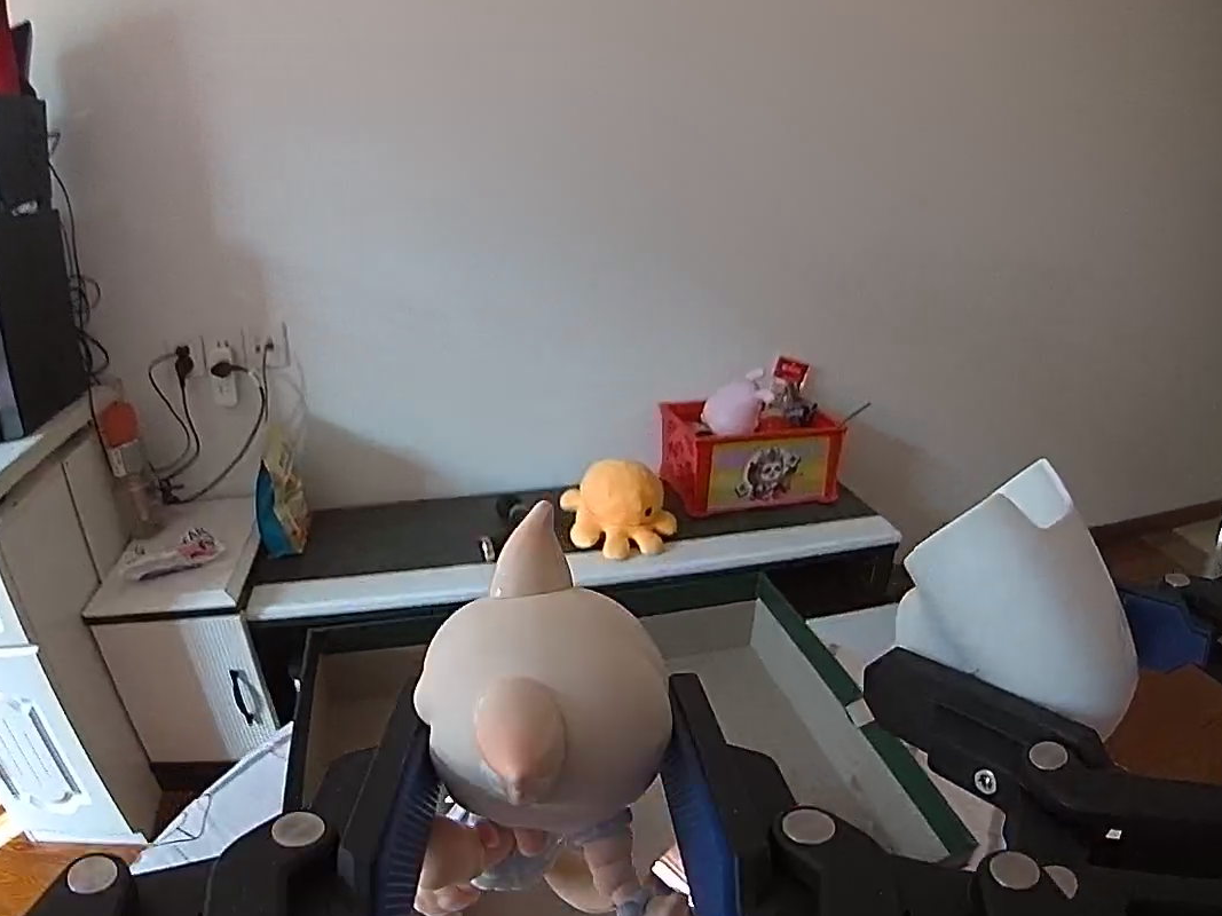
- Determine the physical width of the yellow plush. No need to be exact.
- 16 centimeters
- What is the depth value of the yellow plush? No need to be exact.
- 118 centimeters
